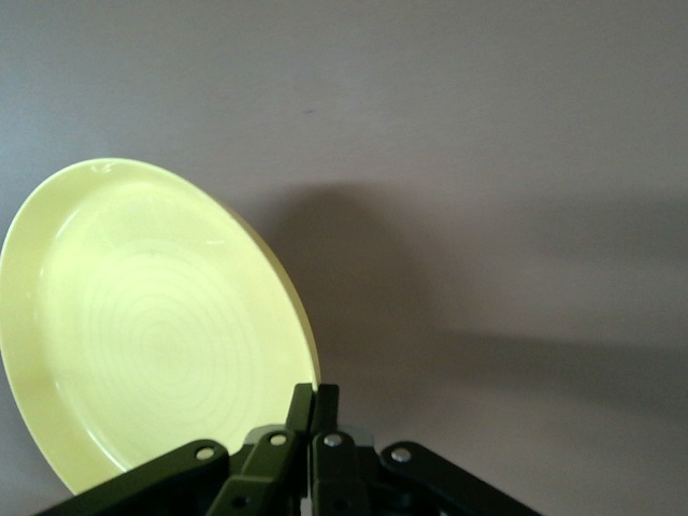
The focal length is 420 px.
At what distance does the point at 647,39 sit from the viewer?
181 millimetres

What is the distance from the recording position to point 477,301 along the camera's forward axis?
23.5 cm

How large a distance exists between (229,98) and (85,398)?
0.649 ft

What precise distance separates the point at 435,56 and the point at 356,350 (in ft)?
0.59

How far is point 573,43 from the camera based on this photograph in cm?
19.1

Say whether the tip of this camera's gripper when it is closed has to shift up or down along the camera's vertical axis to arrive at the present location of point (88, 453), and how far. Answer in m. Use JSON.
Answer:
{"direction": "down", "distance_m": 0.046}

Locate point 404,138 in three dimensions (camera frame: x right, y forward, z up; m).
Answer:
(0.032, 0.230, 0.067)

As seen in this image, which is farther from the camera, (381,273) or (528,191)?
(381,273)

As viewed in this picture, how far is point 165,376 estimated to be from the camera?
0.700ft

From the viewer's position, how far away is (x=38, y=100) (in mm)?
332

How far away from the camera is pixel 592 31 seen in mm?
187

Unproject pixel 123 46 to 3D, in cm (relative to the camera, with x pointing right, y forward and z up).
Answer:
(-15.6, 28.7, 14.8)

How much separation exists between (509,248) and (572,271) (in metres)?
0.03

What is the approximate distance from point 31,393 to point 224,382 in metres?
0.12

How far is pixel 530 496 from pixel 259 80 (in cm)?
30.3

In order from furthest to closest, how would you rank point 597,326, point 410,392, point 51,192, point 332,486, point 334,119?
point 410,392, point 334,119, point 597,326, point 51,192, point 332,486

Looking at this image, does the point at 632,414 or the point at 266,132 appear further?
the point at 266,132

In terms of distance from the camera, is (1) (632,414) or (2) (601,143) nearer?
(2) (601,143)

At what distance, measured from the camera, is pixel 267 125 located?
0.26m

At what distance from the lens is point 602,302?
20.7cm

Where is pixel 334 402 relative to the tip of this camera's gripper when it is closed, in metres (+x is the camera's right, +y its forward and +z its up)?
(0.007, -0.019, 0.010)

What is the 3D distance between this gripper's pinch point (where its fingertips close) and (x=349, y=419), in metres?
0.14

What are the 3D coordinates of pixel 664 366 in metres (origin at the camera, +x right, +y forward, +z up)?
(0.158, 0.205, -0.053)

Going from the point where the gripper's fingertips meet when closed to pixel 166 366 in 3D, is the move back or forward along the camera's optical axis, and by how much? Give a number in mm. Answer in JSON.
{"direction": "forward", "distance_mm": 48}

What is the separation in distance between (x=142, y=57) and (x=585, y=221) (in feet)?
0.97

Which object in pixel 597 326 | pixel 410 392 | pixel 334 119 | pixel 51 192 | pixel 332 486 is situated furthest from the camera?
pixel 410 392

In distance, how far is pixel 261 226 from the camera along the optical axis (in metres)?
0.28
